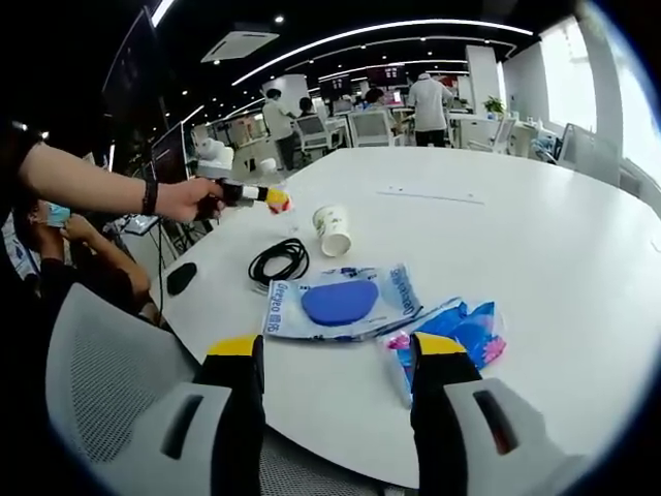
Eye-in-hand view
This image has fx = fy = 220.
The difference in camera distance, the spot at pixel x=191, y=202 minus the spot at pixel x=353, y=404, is 5 inches.
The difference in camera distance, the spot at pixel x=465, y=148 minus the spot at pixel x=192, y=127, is -74 inches.
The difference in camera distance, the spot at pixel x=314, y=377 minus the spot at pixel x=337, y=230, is -6 inches.
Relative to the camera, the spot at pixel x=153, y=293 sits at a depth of 16 inches.
